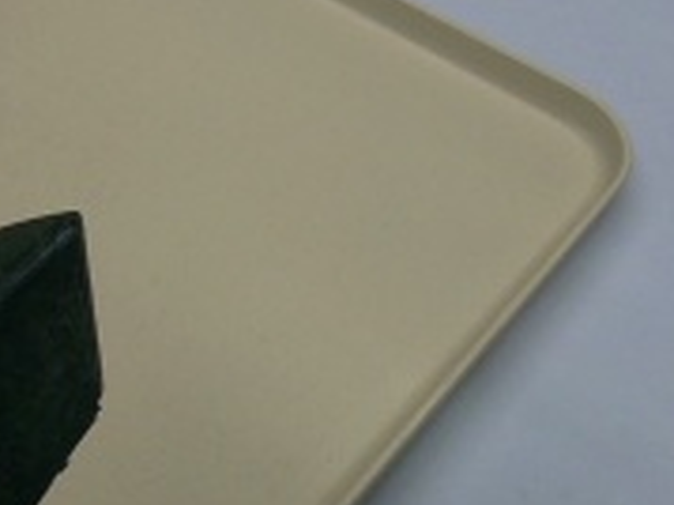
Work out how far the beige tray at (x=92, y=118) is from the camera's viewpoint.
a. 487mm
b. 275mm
b
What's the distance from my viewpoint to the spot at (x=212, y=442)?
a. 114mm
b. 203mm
b
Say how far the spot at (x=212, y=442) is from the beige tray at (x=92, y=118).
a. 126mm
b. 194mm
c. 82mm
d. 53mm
a
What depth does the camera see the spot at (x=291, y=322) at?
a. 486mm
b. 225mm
b
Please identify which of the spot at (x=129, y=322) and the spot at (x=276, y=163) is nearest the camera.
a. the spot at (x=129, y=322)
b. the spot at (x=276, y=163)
a
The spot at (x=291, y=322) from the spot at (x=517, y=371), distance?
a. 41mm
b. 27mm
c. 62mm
c
